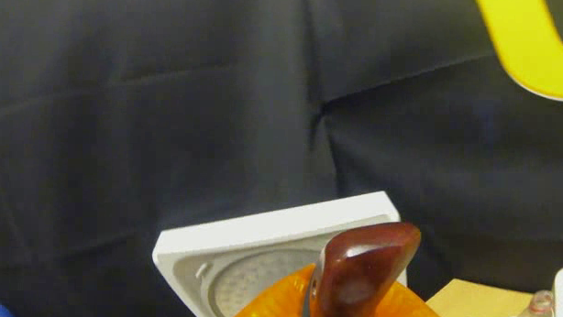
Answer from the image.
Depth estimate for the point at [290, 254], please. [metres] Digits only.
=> 0.247
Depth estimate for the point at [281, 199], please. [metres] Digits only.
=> 0.804
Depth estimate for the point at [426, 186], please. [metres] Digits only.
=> 0.518
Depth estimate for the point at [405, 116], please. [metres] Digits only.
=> 0.531
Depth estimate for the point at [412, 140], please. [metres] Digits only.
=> 0.532
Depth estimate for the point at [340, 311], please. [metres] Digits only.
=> 0.081
